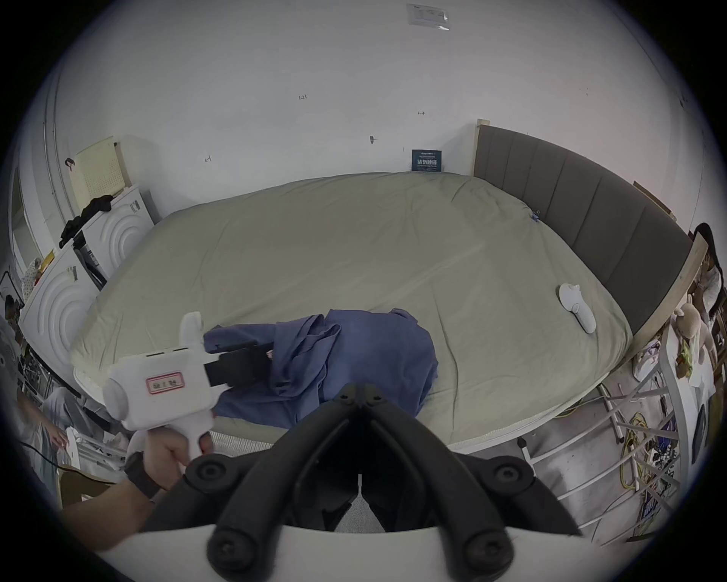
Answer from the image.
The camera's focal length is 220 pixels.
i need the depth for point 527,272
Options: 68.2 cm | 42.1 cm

42.1 cm

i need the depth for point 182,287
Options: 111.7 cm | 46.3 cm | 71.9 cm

46.3 cm

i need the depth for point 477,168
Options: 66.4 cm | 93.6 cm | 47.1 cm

93.6 cm

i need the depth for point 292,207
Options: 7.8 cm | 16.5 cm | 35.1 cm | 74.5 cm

74.5 cm

